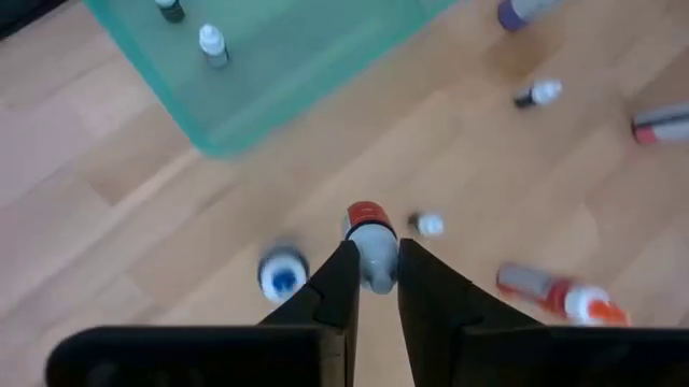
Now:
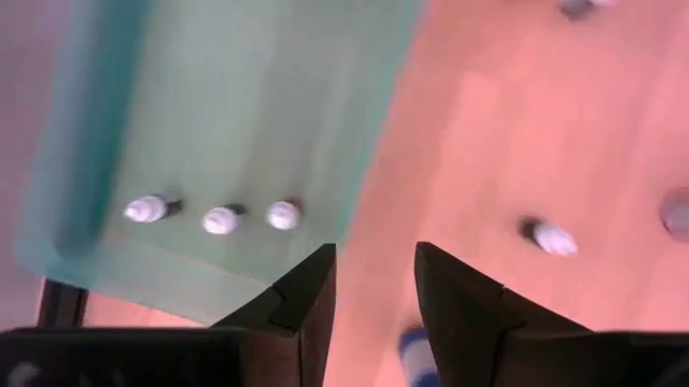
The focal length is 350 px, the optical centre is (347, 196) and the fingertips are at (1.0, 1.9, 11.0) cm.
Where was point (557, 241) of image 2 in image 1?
[431, 223]
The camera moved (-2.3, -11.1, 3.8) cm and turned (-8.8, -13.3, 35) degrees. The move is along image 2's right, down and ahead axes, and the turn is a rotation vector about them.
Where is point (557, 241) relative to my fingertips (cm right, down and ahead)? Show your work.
Same point in image 1: (431, 223)
Lens distortion: small
Corrected for the turn = (431, 223) rotated by (8.8, 13.3, -35) degrees = (504, 88)
Parallax in y = 88 - 241 = -153 px
Pixels from centre = 88 - 196 = -108 px
Depth = (focal length * move down - pixels from centre * move ahead) / parallax = (350 * (-11.1) - (-108) * 3.8) / (-153) = (-3885 - (-410.4)) / (-153) = -3474.6 / (-153) = 22.7 cm
Right of the camera ~ 13.8 cm
Down from the camera ~ 3.0 cm
From the fingertips = (right, down, depth) - fingertips = (13.8, 3.0, 22.7) - (1.0, 1.9, 11.0) = (12.8, 1.1, 11.7) cm
Would closing now pinch that exact spot? no
